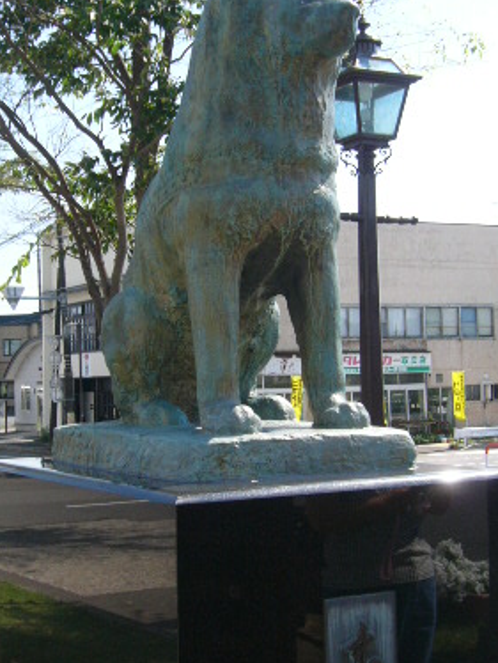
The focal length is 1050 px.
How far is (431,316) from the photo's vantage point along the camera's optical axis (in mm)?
33701

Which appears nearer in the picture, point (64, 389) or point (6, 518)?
point (6, 518)

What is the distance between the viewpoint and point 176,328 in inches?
145

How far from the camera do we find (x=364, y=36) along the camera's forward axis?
19.4 ft

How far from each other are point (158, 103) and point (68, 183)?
3.94 feet

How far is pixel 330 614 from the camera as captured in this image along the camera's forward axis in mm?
2714

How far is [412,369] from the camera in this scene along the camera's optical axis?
32711mm

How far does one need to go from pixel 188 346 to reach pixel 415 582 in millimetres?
1246

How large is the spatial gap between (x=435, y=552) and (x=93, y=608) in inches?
39.9

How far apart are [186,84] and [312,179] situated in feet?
1.75

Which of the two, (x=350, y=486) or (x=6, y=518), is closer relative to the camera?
(x=350, y=486)

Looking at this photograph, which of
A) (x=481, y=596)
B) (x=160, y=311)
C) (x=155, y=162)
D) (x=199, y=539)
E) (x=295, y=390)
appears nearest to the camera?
(x=199, y=539)

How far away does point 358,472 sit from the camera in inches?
121

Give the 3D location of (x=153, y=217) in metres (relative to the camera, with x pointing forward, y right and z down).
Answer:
(3.58, -0.33, -0.39)

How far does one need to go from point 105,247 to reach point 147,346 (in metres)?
3.89

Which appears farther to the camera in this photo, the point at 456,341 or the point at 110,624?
the point at 456,341

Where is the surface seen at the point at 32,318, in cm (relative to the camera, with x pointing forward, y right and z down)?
(5297, -1091, -67)

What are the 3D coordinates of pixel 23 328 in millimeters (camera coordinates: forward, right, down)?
(53558, -11488, -133)

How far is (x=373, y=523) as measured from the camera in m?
2.82

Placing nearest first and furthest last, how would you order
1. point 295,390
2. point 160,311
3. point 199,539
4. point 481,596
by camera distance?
1. point 199,539
2. point 481,596
3. point 160,311
4. point 295,390

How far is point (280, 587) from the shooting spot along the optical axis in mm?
2670

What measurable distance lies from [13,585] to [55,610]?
378 mm

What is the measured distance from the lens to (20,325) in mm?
53685
